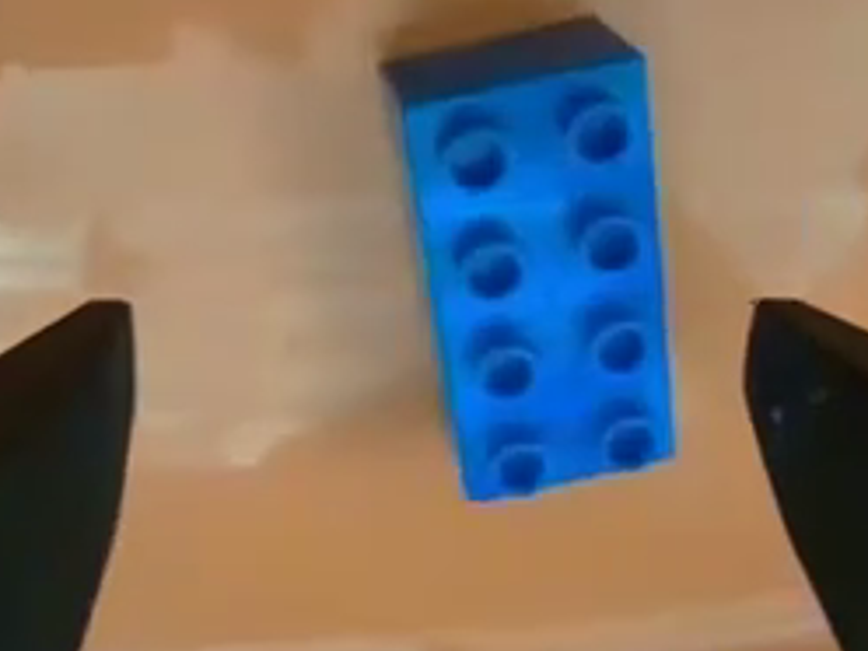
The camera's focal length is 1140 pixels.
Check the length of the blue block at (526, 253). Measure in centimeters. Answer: 6.9
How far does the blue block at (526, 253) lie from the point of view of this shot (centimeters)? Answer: 16.2
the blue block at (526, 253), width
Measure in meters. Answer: 0.033
